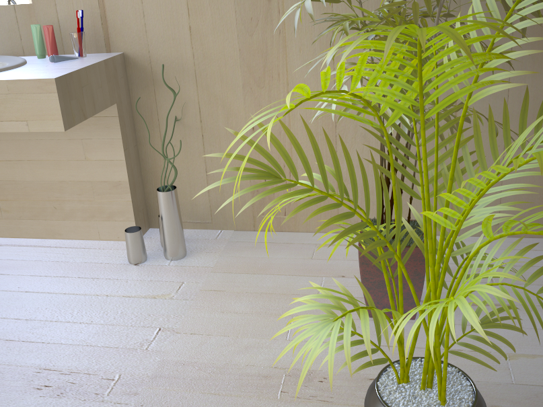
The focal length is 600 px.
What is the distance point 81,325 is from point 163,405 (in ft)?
1.71

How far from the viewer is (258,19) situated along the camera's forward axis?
221 cm

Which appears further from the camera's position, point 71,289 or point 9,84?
point 71,289

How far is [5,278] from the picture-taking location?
90.6 inches

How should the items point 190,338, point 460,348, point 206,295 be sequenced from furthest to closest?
point 206,295 > point 190,338 > point 460,348

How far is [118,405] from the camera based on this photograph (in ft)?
5.24

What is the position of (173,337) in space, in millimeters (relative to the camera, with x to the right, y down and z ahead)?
(-304, 417, 1870)

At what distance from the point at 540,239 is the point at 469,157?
1.29 meters

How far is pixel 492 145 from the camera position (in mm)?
1193

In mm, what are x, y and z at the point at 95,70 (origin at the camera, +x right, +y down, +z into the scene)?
(-636, -480, 2137)

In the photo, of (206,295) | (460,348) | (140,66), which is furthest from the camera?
(140,66)

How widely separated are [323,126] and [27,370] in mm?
1337

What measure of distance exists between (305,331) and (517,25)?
64cm

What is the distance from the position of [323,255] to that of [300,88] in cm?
154

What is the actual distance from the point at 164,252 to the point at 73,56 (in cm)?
87

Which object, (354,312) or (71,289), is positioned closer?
(354,312)

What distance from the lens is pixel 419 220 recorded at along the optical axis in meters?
1.32

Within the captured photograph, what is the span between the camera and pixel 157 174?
2540 millimetres

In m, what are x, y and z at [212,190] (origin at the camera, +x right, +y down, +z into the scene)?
(-0.25, -0.06, 2.52)

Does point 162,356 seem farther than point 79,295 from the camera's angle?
No

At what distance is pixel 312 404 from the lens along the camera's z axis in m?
1.56

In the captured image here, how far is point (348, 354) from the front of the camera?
105 centimetres

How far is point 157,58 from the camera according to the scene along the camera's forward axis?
2.34 metres
